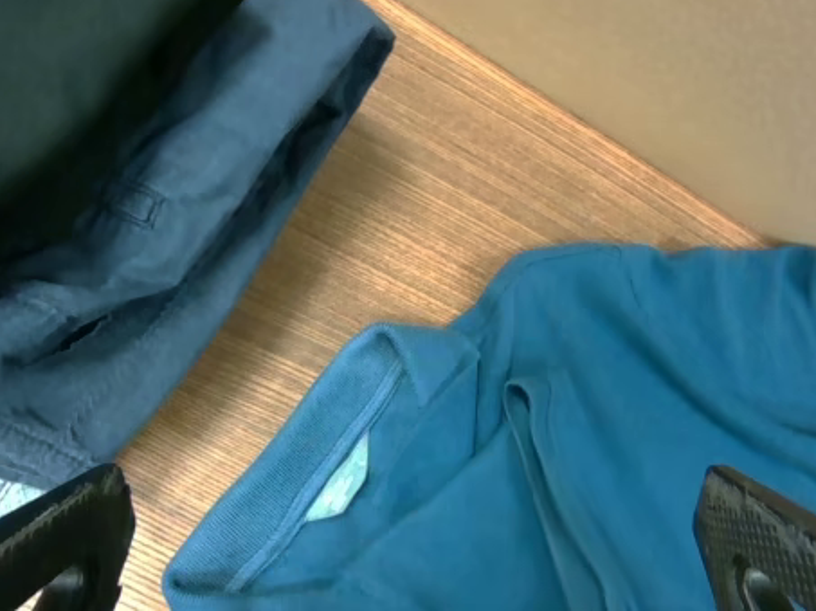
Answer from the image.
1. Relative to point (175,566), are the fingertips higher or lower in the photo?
higher
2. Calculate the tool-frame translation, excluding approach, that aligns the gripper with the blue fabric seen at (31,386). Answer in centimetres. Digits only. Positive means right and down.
-13.6, 5.0
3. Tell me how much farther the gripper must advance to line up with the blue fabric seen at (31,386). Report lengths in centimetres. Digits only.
9.8
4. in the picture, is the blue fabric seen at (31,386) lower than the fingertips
no
